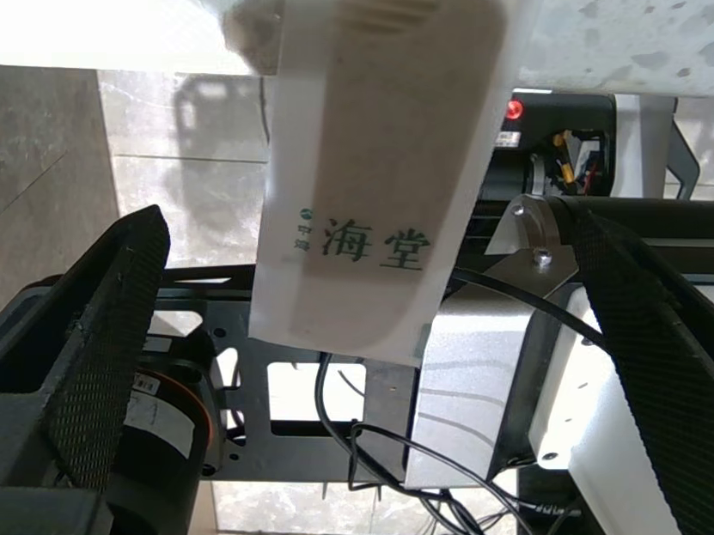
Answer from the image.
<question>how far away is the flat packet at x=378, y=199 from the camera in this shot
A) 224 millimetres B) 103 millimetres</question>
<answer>B) 103 millimetres</answer>
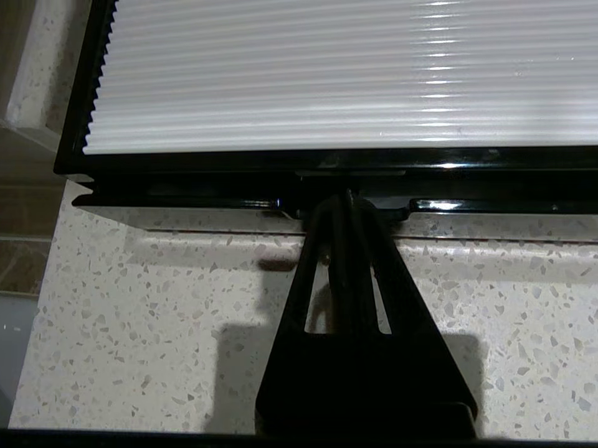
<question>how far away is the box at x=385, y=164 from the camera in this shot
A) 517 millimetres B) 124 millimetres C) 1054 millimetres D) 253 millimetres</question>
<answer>B) 124 millimetres</answer>
